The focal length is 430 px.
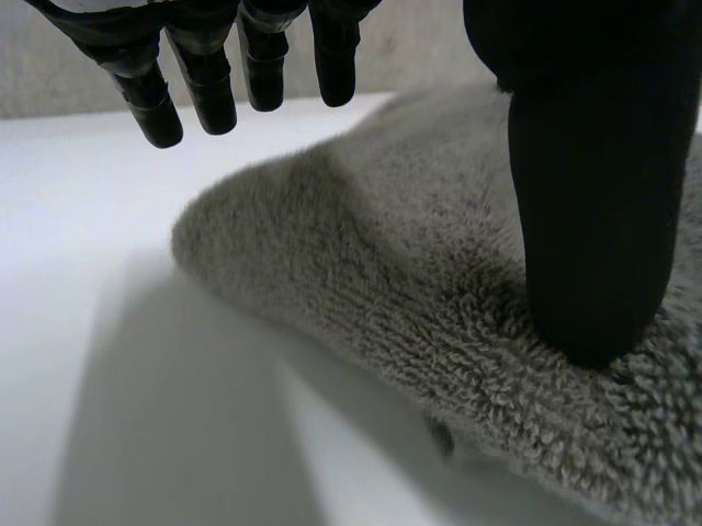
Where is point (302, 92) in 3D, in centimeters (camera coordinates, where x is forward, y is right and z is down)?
(67.7, -7.9, -27.5)

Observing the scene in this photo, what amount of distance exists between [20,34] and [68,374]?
0.522 metres

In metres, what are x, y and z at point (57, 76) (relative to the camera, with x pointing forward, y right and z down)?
(0.552, -0.381, -0.247)

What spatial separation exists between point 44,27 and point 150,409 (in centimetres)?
55.8

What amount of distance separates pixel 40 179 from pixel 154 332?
24.2 centimetres

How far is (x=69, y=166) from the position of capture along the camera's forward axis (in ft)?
1.351

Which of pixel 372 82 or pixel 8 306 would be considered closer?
pixel 8 306

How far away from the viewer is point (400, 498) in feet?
0.608

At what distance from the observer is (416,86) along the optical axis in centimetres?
74.6

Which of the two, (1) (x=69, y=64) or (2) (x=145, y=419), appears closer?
(2) (x=145, y=419)

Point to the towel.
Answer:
[406, 285]

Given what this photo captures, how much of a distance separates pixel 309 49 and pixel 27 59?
0.368 m

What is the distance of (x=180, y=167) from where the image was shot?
418 mm

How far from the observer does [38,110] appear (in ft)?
1.840

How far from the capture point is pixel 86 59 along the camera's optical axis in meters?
0.555

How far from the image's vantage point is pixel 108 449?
0.192 metres

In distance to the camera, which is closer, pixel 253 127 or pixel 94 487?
pixel 94 487

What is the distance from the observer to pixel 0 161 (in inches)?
16.20
